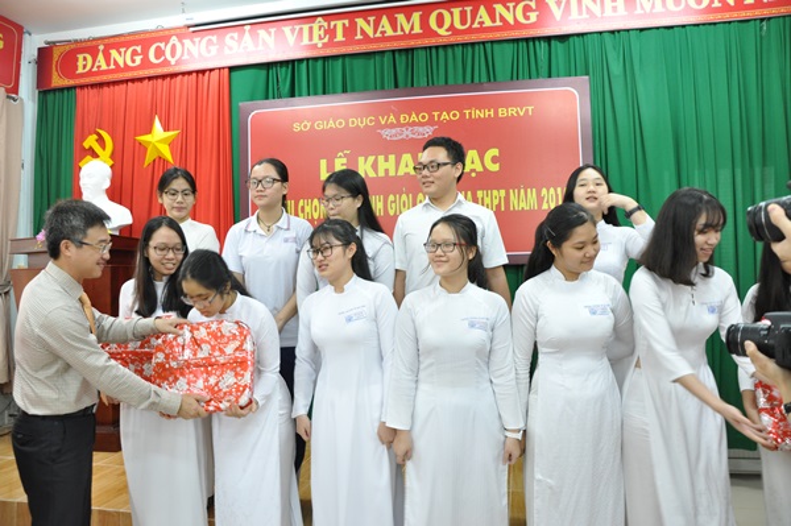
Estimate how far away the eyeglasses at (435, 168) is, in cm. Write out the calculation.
Opposite edges: (413, 167), (456, 163)
Physical span ≈ 18.8 cm
Span in the image = √((456 − 413)² + (167 − 163)²) = 43 px
Focal length ≈ 590 px
Distance = focal length × physical span ÷ span in the image = 590 × 18.8 ÷ 43 = 258.0 cm
